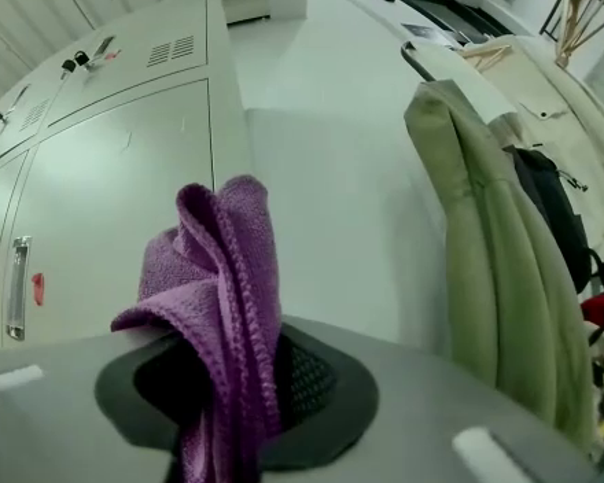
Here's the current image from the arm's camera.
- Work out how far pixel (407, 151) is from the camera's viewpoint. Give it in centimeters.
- ~71.9 cm
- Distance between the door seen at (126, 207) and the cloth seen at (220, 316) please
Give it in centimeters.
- ~12.8 cm
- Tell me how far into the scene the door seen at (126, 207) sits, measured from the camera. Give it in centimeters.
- ~12.2 cm
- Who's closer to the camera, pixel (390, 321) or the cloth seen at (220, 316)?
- the cloth seen at (220, 316)
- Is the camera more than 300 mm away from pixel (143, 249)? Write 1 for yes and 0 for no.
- 0
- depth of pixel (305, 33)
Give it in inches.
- ~34.3 in
